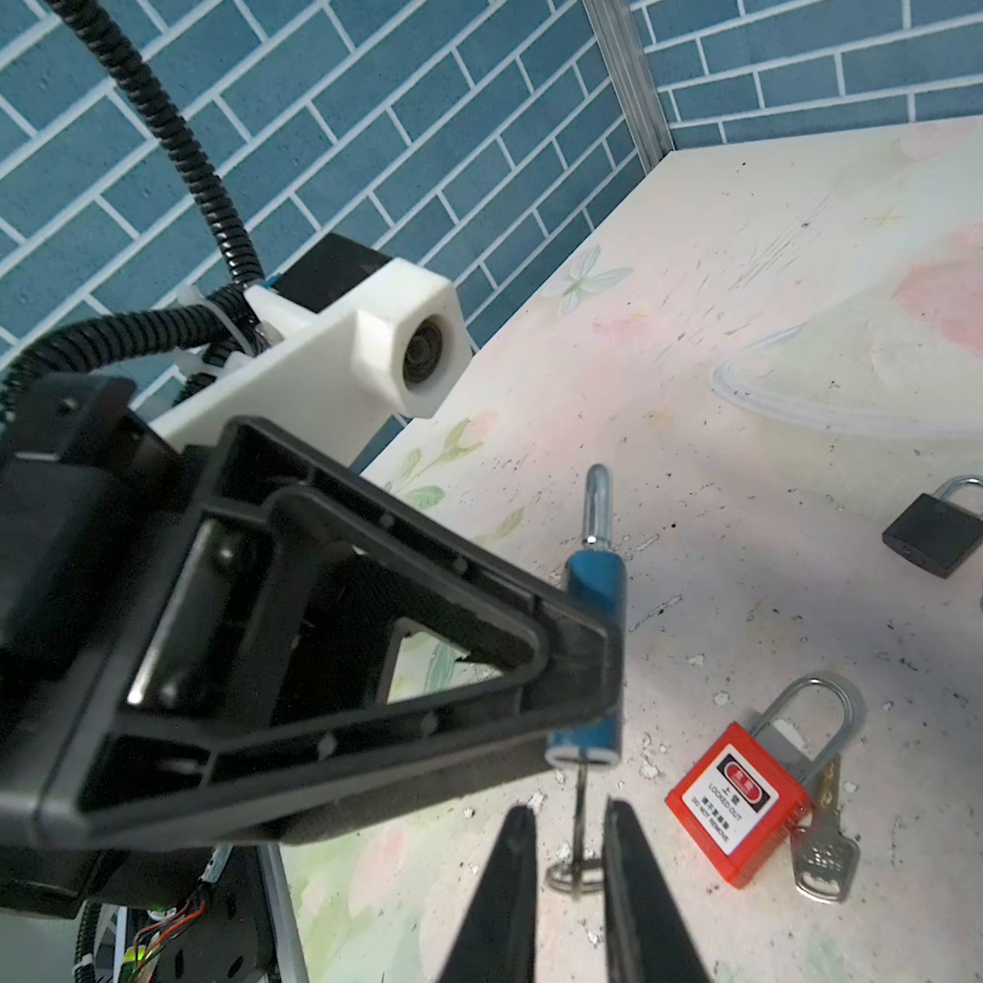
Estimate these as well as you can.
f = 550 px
Estimate the physical length of the red safety padlock at column 736, row 800 from the picture. Roughly is fine. Reply in plain English.
=> 4 in or so.
